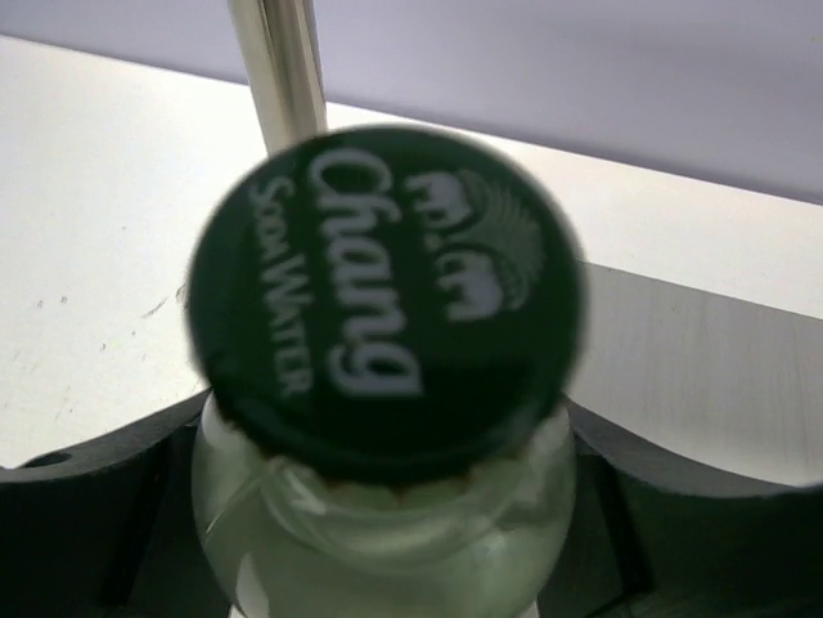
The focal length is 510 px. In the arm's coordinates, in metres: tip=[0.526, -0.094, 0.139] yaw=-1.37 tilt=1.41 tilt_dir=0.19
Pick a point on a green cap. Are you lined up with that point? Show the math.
Green cap: pixel (386, 295)
Spot straight below the gripper: (380, 465)
Offset right in the image: about -0.004 m
Offset up in the image: about -0.013 m, after correcting for the viewing angle (in raw pixels, the point is above the landing spot)
Image right, in the arm's axes = (cos(yaw), sin(yaw)) = (cos(-1.37), sin(-1.37)) = (0.199, -0.980)
Image up, in the arm's axes = (-sin(yaw), cos(yaw)) = (0.980, 0.199)
Move = offset right * image right + offset up * image up = -0.004 * (0.199, -0.980) + (-0.013) * (0.980, 0.199) = (-0.014, 0.001) m
Goal = tip + move = (0.526, -0.094) + (-0.014, 0.001) = (0.512, -0.093) m
Length of the move = sqrt((-0.014)^2 + 0.001^2) = 0.014 m
Lined up (within 0.02 m)? 0.014 < 0.02, so yes
